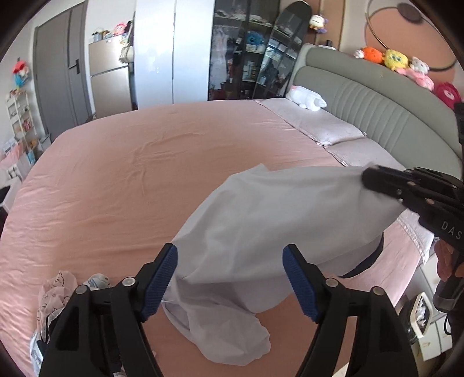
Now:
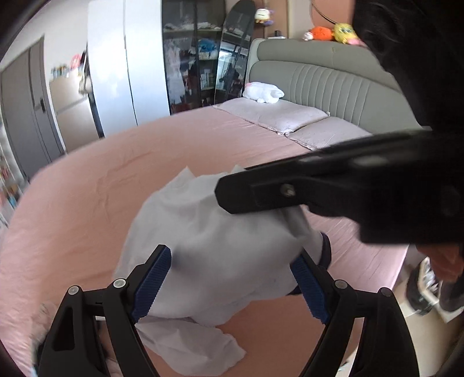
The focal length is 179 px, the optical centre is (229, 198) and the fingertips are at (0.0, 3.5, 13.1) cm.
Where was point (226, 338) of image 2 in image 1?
[262, 331]
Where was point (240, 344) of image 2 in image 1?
[271, 337]
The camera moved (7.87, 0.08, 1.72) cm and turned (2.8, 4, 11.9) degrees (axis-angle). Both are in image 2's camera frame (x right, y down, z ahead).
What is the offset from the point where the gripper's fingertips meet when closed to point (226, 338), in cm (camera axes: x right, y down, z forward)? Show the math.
In image 1: (262, 331)
Lens distortion: too large to triangulate
Depth by eye ≈ 19.7 cm
Right of the camera ≈ -0.5 cm
Down from the camera ≈ 20.0 cm
From the fingertips = (right, down, depth) - fingertips = (-0.5, 20.0, 19.7) - (0.0, 3.5, 13.1) = (-0.5, 16.5, 6.6) cm
Would closing now pinch that exact spot? no
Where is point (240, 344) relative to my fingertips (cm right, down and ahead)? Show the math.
In image 1: (271, 337)
Lens distortion: too large to triangulate
Depth by eye ≈ 20.0 cm
Right of the camera ≈ 1.6 cm
Down from the camera ≈ 21.6 cm
From the fingertips = (right, down, depth) - fingertips = (1.6, 21.6, 20.0) - (0.0, 3.5, 13.1) = (1.6, 18.1, 6.9) cm
Would closing now pinch that exact spot? no
